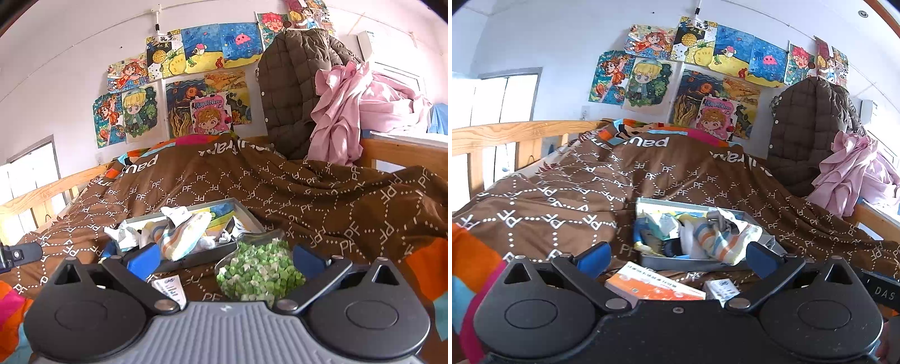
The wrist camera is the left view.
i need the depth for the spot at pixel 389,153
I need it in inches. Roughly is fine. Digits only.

15

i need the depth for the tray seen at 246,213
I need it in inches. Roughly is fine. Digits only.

21

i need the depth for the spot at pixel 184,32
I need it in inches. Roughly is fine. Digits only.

42

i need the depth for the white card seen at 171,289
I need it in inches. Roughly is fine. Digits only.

12

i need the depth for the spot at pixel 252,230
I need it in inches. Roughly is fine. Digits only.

19

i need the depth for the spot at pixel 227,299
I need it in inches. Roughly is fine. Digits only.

12

